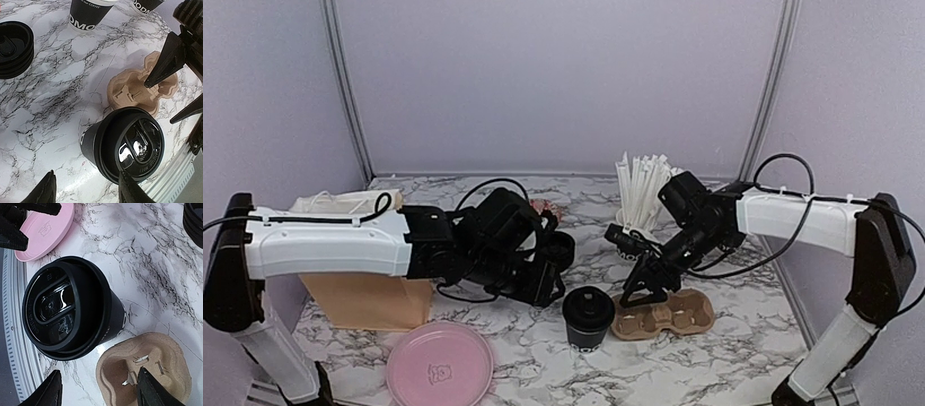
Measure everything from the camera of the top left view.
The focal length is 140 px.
<question>How far must the arm move sideways so the gripper is aligned with the open black paper cup at (x=89, y=12), in millimetres? No need to be exact. Reply in plain English.</question>
<answer>Roughly 5mm to the right for the open black paper cup at (x=89, y=12).</answer>
<question>Tell me the distance between the camera and the open black paper cup at (x=89, y=12). Use millimetres. No need to be exact. Tell me briefly.</question>
<answer>About 221mm.</answer>
